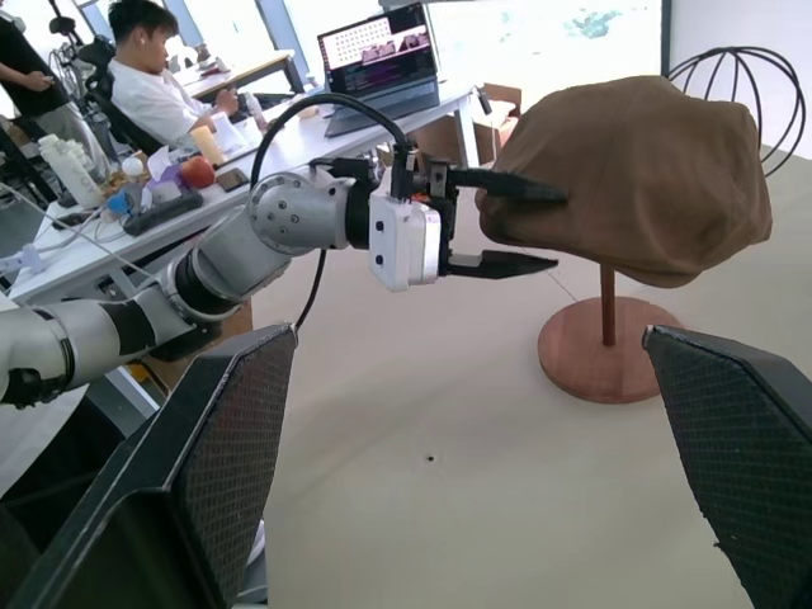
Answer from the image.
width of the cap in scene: 19 cm
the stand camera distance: 48 cm
